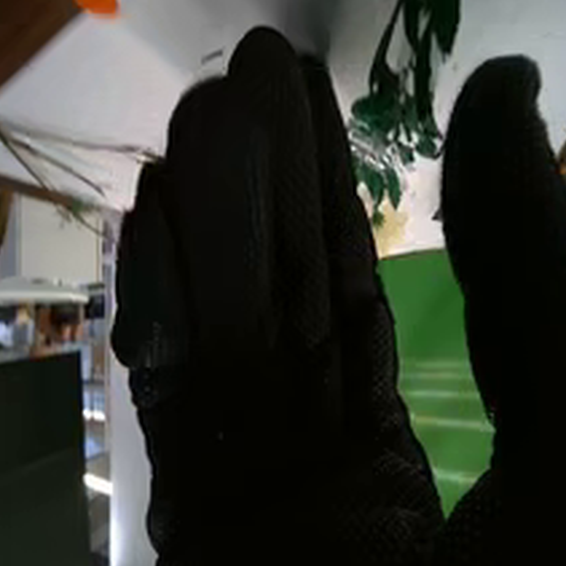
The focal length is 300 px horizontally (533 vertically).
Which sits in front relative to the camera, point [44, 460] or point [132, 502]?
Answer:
point [44, 460]
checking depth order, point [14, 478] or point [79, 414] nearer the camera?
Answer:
point [14, 478]
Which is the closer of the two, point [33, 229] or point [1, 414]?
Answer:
point [1, 414]
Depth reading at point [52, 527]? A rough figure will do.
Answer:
80 centimeters
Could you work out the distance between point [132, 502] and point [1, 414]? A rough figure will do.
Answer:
289 centimeters
